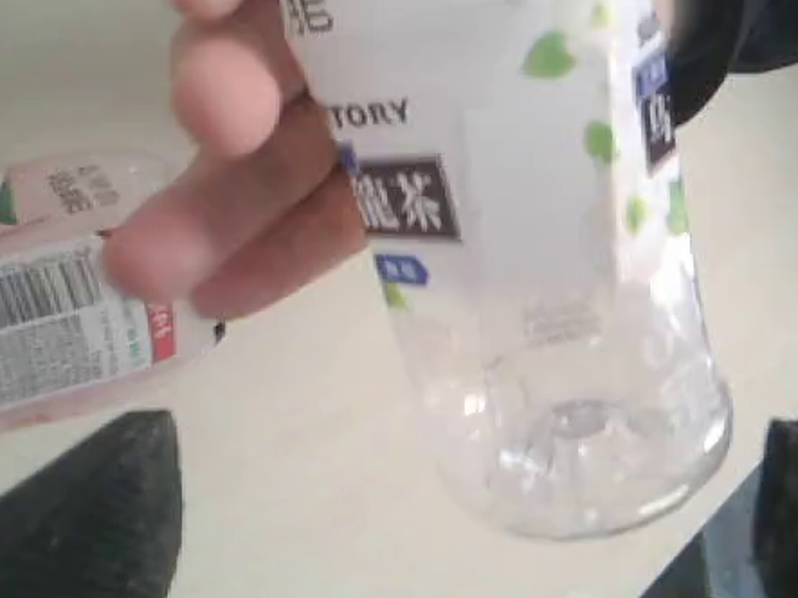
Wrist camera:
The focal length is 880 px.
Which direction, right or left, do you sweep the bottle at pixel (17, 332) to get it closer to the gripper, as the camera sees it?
Right
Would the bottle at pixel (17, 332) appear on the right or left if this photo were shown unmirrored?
Left
